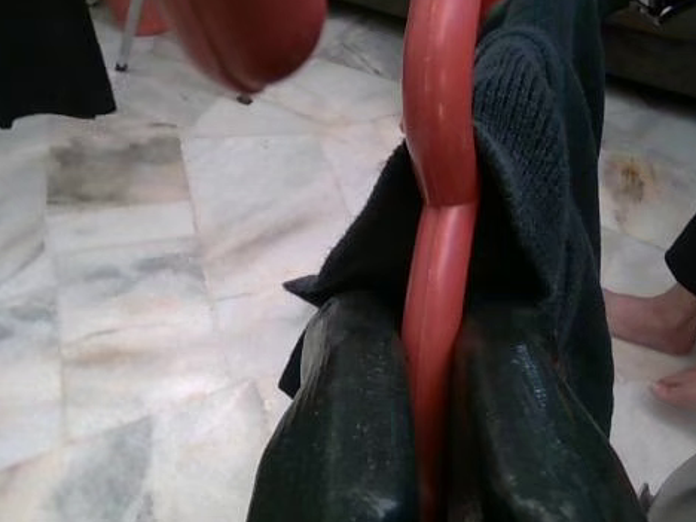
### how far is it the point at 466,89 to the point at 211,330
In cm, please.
105.9 cm.

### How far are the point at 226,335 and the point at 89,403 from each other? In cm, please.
24.8 cm.

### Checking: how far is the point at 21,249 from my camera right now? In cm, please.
123.9 cm.

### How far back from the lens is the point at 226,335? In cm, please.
107.8 cm.

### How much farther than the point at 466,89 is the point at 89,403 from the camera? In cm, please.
93.1 cm.

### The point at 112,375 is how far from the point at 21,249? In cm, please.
39.8 cm.

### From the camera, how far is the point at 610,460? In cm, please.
5.9 cm.

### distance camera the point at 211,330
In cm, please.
108.7 cm.

